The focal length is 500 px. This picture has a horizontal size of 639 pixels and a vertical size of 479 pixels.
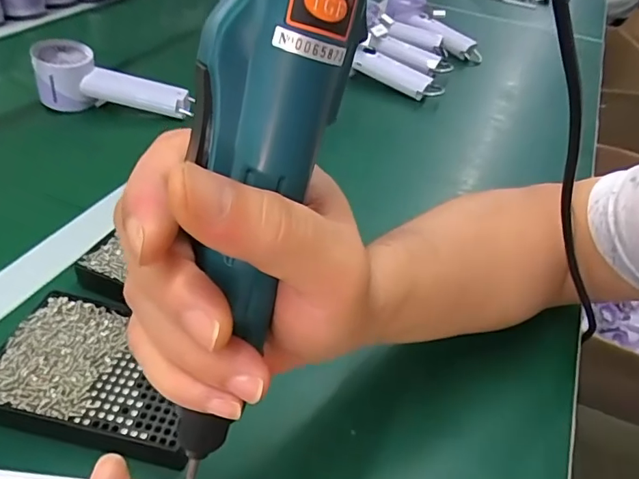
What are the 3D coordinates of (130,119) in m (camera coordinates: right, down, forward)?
(-0.240, -0.153, 0.644)

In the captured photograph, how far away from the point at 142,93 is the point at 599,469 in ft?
2.109

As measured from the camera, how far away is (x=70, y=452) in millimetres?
304

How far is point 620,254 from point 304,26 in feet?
0.894

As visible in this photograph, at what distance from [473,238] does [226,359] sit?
0.184 metres

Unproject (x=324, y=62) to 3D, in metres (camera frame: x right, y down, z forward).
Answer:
(0.001, -0.050, 0.142)

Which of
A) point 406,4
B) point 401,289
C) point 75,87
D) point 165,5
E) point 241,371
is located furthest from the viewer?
point 165,5

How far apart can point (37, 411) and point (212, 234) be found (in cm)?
23.7

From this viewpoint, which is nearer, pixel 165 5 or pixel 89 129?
pixel 89 129

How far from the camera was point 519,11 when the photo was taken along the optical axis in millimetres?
1073

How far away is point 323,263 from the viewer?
0.155 meters

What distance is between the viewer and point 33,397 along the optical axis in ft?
1.003

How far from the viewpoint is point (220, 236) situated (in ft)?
0.447

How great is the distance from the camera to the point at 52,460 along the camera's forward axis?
302 mm

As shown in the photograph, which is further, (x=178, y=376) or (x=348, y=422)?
(x=348, y=422)

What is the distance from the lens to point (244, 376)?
165mm

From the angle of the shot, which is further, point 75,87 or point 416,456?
point 75,87

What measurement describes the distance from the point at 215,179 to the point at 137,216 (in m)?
0.026

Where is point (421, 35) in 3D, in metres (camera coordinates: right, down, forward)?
(0.166, -0.331, 0.802)

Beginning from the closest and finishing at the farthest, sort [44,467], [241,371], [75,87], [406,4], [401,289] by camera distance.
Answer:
[241,371]
[401,289]
[44,467]
[75,87]
[406,4]

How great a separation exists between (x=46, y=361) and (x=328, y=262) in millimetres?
251

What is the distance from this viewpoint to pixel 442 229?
29.1cm

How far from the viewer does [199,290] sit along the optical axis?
15.5 centimetres
